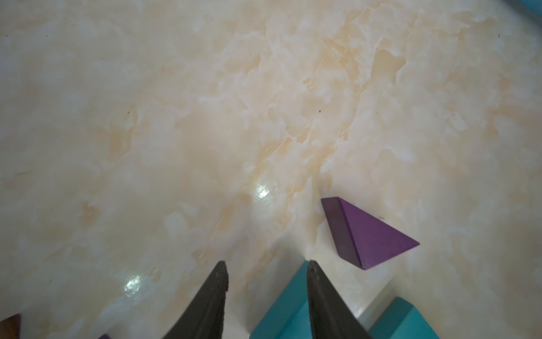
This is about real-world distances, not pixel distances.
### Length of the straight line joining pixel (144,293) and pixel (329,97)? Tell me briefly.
Pixel (144,293) and pixel (329,97) sit about 7.4 in from each other.

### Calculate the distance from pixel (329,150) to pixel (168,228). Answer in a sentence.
In the real scene, pixel (329,150) and pixel (168,228) are separated by 5.1 in, point to point.

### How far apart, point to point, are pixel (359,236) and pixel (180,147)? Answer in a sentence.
The actual distance between pixel (359,236) and pixel (180,147) is close to 5.2 in.

